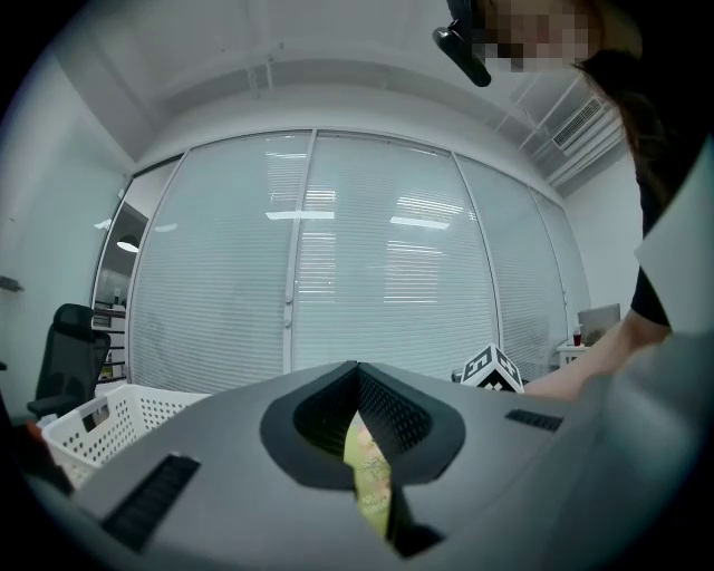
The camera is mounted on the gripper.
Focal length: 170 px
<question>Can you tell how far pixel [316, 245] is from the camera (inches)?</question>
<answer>29.7in</answer>
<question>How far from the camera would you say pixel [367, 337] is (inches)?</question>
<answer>27.1in</answer>
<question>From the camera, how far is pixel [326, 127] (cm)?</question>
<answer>95.7cm</answer>
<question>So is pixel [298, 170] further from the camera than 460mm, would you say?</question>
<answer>yes</answer>
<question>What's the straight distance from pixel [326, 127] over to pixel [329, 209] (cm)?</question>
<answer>77.0cm</answer>
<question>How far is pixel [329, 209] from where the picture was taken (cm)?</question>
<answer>81.2cm</answer>
